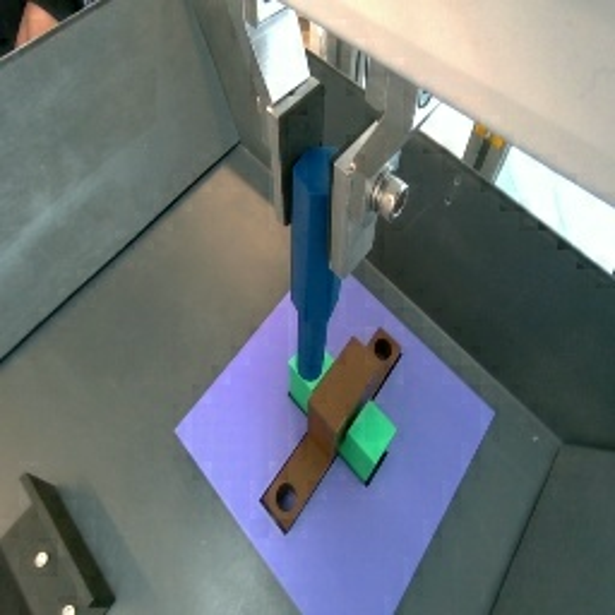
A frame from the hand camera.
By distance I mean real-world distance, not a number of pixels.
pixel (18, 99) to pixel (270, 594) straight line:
51 centimetres
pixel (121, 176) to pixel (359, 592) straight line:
47 centimetres
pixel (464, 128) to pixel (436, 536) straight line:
36 centimetres
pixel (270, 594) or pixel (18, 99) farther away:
pixel (18, 99)
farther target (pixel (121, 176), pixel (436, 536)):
pixel (121, 176)
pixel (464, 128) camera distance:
46 centimetres
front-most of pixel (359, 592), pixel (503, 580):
pixel (359, 592)
